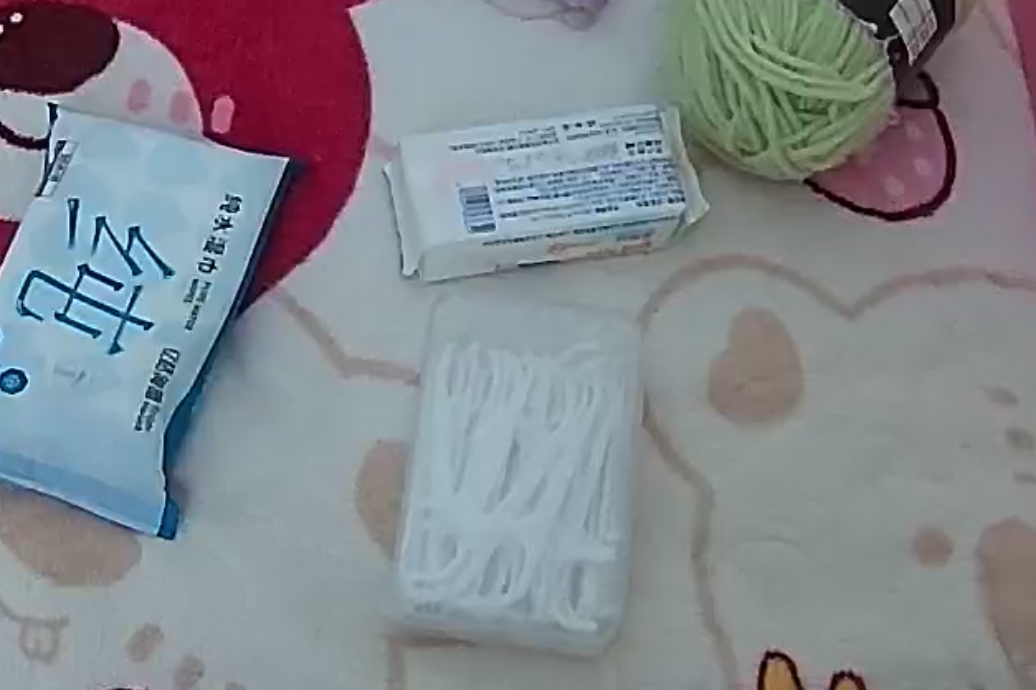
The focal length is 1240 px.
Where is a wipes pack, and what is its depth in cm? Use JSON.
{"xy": [547, 190], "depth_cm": 34.5}
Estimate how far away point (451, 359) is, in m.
0.330
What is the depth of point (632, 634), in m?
0.320
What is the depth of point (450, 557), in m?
0.309
